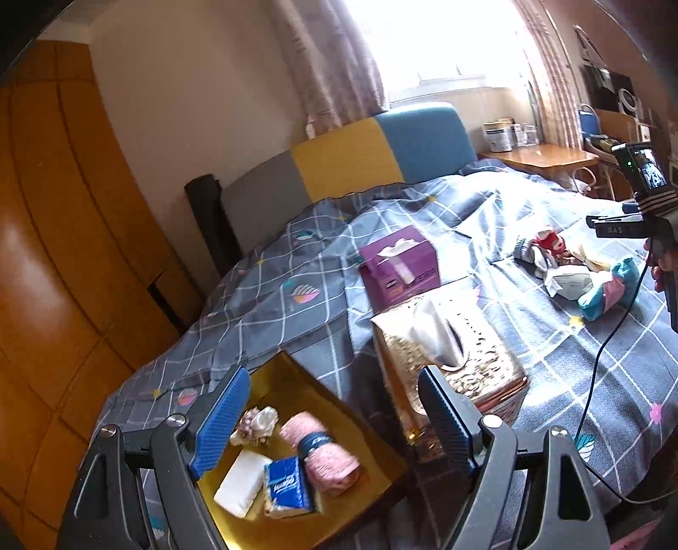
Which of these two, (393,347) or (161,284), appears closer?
(393,347)

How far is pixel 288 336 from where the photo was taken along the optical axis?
516 mm

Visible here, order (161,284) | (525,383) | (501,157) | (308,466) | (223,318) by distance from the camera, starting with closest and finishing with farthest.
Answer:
(525,383)
(308,466)
(223,318)
(501,157)
(161,284)

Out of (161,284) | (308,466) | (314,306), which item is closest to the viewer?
(308,466)

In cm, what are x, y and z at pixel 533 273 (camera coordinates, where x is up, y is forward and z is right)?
(4.2, 37.8, 37.3)

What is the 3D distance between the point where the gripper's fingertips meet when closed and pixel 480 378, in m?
0.135

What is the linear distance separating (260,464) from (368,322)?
282mm

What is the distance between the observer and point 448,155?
2.930 ft

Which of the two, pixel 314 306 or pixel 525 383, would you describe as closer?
pixel 525 383

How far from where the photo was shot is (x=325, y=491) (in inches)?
8.85

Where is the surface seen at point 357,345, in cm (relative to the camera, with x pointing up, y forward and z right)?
(-7.5, 38.8, 3.6)

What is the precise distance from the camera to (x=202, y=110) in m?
0.958

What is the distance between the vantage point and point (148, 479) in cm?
31.2

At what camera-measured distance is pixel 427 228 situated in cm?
68.8

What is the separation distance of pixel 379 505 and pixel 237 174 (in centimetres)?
137.2

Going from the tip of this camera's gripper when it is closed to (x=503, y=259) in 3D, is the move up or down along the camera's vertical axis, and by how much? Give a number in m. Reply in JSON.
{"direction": "up", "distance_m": 0.108}

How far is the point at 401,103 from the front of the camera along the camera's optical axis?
1046 mm

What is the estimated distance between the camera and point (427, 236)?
663 millimetres

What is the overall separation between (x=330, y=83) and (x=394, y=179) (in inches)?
21.88

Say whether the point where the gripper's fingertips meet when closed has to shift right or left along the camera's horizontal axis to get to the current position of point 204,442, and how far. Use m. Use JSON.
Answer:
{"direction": "left", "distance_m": 0.041}

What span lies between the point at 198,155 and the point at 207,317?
94.2 cm

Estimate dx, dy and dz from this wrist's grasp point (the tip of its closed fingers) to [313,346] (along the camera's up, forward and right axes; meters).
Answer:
(-0.055, 0.325, -0.034)

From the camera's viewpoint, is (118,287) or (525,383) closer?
(525,383)

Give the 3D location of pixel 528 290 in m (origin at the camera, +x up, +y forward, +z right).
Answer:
(0.010, 0.355, 0.334)

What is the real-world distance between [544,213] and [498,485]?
695mm

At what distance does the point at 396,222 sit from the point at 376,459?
0.625 meters

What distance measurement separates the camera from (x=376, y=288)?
0.348 metres
